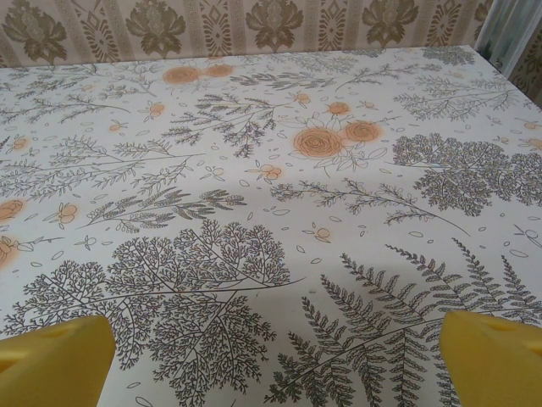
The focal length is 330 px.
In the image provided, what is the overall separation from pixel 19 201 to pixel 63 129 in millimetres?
88

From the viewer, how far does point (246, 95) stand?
32.7 cm

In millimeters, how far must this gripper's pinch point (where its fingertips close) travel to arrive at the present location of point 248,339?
83

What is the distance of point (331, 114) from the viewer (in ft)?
0.99

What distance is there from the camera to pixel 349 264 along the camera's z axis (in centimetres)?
19.6

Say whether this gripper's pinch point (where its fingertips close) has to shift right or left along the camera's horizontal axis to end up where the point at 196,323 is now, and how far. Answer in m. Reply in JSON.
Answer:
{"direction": "left", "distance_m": 0.042}

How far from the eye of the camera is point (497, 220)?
216 millimetres

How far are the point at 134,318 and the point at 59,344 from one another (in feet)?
0.36

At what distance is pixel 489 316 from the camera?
0.09m

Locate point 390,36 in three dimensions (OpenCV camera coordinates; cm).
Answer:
(15.1, -21.5, 42.2)

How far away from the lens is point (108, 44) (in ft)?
1.33

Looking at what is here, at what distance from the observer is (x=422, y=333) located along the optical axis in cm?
16.8

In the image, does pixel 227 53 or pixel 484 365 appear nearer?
pixel 484 365

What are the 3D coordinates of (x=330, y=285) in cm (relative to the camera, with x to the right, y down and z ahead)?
(3.2, 4.7, 18.8)

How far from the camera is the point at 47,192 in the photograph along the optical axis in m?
0.24

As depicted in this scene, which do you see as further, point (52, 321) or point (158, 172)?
point (158, 172)

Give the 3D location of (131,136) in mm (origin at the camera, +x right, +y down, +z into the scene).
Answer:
(-123, -58, 285)

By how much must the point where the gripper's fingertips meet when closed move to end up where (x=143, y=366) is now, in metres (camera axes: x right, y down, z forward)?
(-0.065, 0.044, 0.067)

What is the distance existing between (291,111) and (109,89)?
193mm

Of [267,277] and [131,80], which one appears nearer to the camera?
[267,277]

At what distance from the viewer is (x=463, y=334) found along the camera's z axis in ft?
0.28

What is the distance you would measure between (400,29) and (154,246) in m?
0.40

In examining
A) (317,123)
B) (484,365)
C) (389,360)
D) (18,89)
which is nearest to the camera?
(484,365)

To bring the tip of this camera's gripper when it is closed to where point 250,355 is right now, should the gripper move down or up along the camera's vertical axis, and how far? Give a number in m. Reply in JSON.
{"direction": "down", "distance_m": 0.040}

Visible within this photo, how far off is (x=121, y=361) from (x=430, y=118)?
298mm

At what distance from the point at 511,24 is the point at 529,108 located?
16.3 cm

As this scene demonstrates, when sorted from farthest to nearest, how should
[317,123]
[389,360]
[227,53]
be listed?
[227,53], [317,123], [389,360]
